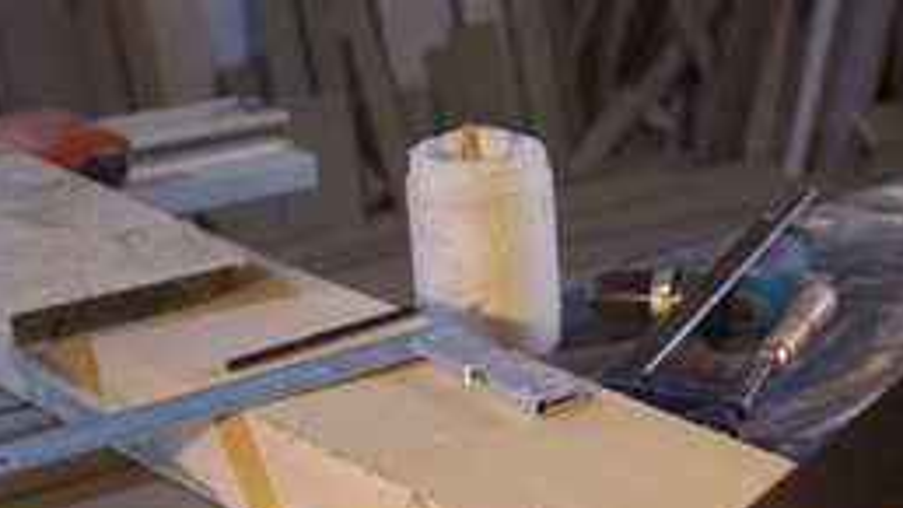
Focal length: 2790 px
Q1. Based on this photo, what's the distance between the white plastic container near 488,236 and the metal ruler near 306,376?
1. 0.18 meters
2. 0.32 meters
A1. 1. 0.18 meters

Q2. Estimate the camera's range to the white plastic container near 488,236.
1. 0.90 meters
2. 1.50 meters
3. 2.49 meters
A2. 2. 1.50 meters

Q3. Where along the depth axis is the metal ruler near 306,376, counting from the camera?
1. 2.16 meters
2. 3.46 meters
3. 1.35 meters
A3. 3. 1.35 meters

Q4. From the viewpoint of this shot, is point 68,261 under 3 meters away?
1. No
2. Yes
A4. 2. Yes

